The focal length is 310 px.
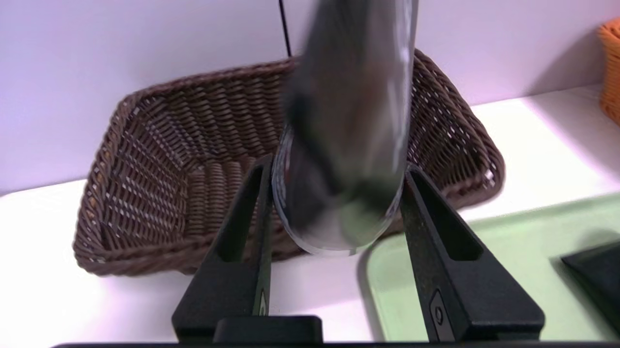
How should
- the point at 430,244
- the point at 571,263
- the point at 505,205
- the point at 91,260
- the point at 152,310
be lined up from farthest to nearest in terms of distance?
the point at 505,205 > the point at 152,310 > the point at 571,263 > the point at 91,260 > the point at 430,244

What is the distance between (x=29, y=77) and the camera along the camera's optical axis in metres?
0.298

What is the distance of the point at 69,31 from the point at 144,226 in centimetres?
19.0

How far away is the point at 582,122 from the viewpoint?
0.361 metres

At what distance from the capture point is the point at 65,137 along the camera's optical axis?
34.8cm

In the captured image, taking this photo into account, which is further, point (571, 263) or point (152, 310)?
point (152, 310)

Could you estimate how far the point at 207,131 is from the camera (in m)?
0.342

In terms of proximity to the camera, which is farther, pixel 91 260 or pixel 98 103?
pixel 98 103

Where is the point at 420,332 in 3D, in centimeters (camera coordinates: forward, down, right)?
(23.5, 11.9, 8.4)

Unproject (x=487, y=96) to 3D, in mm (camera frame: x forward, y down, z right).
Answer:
(399, -103, 230)

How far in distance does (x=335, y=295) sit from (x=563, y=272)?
0.610 feet

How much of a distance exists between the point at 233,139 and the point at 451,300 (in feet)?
0.977

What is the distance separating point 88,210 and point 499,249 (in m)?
0.330

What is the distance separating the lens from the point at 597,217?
27.8 centimetres

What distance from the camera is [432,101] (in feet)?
0.896

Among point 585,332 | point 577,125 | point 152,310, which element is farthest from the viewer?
point 577,125

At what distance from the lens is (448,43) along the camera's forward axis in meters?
0.336

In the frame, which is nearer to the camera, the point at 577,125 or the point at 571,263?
the point at 571,263

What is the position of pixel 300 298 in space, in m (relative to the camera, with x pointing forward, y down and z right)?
(0.265, 0.105, -0.008)

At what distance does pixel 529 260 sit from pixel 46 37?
465 mm

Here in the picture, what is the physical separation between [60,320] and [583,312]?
16.98 inches

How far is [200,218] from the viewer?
0.315 metres

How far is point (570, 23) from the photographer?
0.342 m
